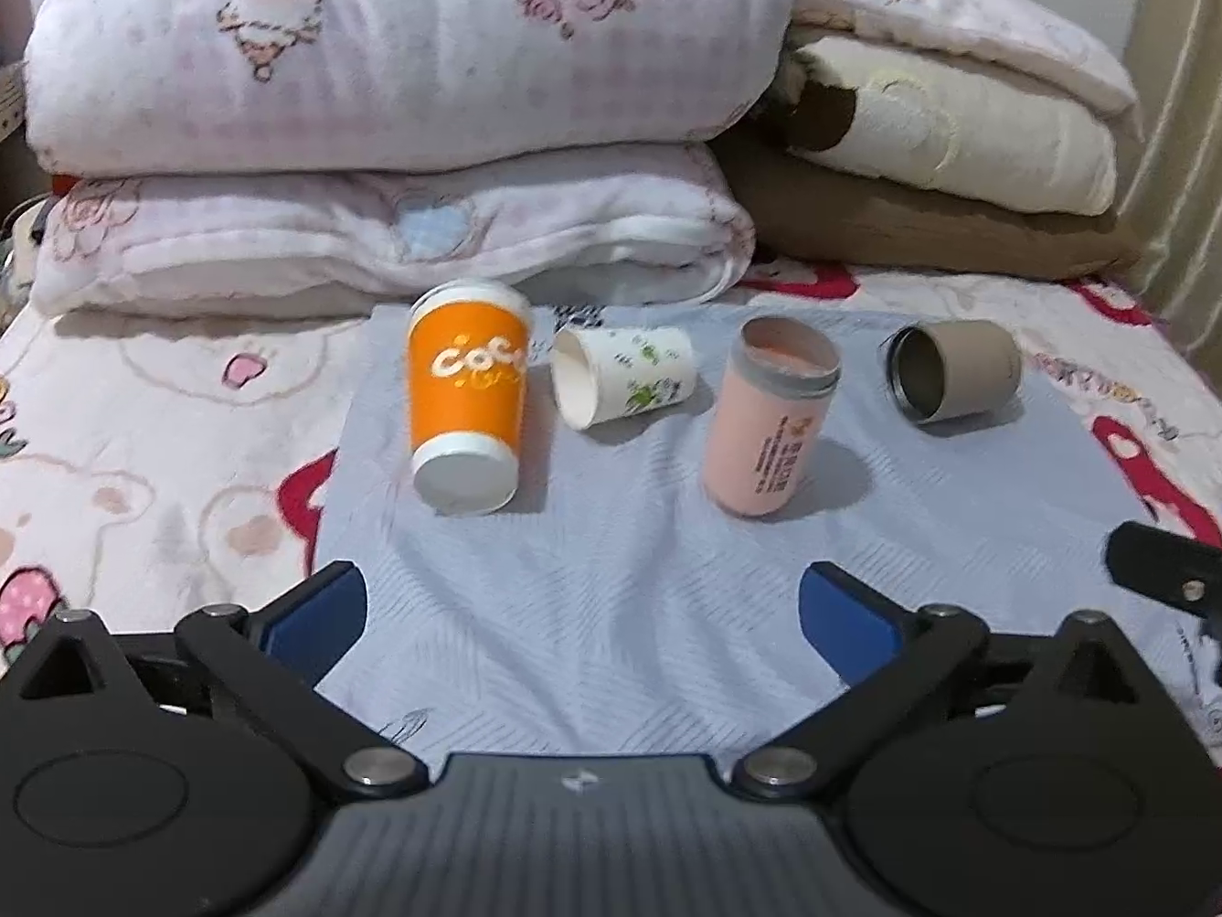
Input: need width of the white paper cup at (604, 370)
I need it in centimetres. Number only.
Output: 5.6
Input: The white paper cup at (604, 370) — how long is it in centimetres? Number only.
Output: 9.8
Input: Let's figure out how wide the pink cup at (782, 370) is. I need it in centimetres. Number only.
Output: 5.8
